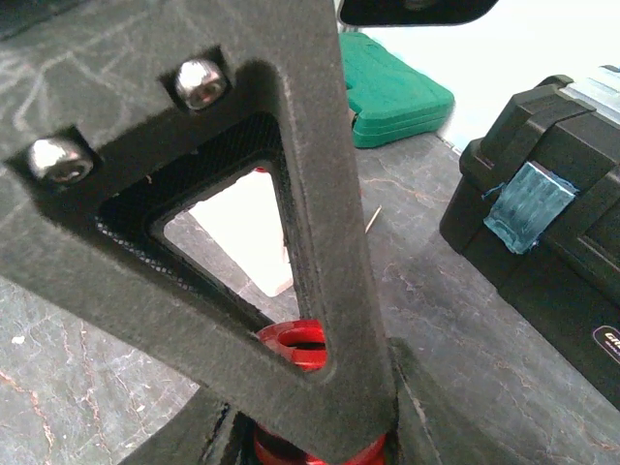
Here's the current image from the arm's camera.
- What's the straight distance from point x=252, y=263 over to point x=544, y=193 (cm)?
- roughly 24.7 cm
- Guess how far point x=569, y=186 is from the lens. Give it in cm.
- roughly 28.0 cm
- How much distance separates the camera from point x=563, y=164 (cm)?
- roughly 28.2 cm
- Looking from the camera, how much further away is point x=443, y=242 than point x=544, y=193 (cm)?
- roughly 12.4 cm
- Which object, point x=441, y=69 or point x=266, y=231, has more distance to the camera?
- point x=441, y=69
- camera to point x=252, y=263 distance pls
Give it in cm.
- roughly 34.0 cm
